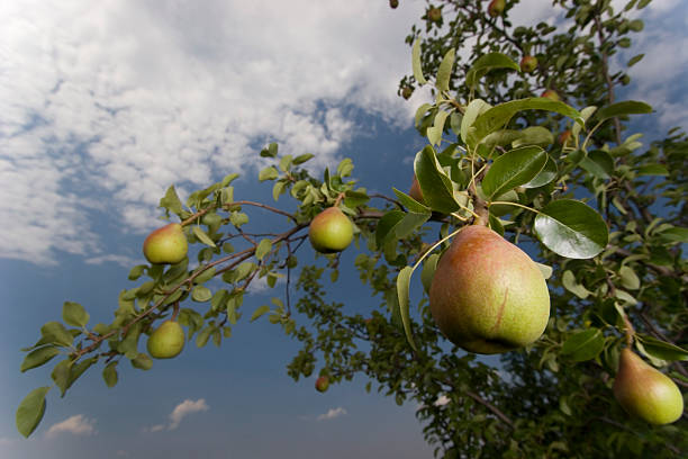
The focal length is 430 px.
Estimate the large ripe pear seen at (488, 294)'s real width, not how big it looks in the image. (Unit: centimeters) It's about 7 centimetres across.
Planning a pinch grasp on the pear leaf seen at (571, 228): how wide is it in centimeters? 4 centimetres wide.
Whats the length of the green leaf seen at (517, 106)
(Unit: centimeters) 7 centimetres or so.
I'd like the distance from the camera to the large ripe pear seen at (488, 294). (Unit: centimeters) 26 centimetres, roughly.
